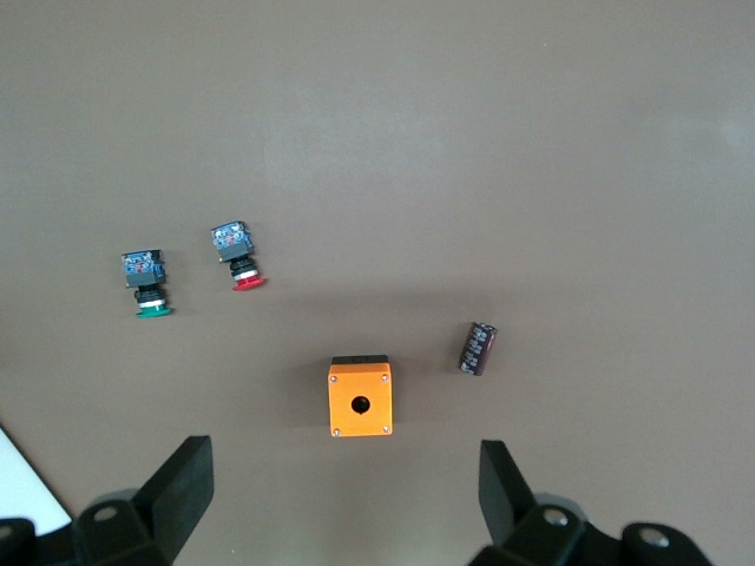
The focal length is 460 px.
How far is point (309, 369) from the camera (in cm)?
58.4
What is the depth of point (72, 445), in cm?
59.1
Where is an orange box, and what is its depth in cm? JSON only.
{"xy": [360, 380], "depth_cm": 52.3}
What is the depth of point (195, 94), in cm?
52.0
